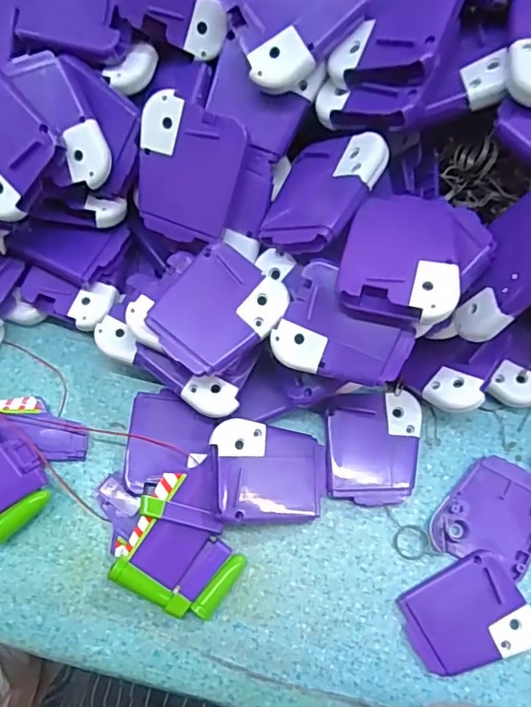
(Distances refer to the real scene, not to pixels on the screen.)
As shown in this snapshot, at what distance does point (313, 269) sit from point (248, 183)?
57 mm

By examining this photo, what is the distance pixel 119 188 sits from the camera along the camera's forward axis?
30.0cm

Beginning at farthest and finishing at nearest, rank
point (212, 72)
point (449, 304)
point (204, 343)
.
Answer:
point (212, 72) > point (204, 343) > point (449, 304)

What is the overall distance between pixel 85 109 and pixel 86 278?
8.1 cm

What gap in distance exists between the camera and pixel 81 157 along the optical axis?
0.29 meters

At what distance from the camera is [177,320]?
27.2cm

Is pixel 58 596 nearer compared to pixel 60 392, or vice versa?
pixel 58 596

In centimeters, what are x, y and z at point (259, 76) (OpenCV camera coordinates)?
(-0.3, -12.6, 27.4)

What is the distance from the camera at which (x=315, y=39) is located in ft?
0.88

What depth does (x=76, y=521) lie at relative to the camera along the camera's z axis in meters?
0.29

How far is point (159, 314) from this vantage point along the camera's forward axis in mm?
273

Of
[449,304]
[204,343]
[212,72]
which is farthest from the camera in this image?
[212,72]

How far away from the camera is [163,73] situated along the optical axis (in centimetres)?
30.7

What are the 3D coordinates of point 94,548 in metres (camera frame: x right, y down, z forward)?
(-0.094, 0.107, 0.287)

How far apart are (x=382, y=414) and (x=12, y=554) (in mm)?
218

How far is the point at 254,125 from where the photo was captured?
29.4cm

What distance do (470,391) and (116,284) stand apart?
0.20 m

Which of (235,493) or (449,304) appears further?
(235,493)

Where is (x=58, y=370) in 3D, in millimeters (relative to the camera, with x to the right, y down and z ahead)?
(-122, 11, 324)

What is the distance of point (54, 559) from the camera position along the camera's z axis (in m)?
0.28

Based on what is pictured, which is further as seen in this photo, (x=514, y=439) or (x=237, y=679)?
(x=514, y=439)

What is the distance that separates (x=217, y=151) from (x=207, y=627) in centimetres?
24.1
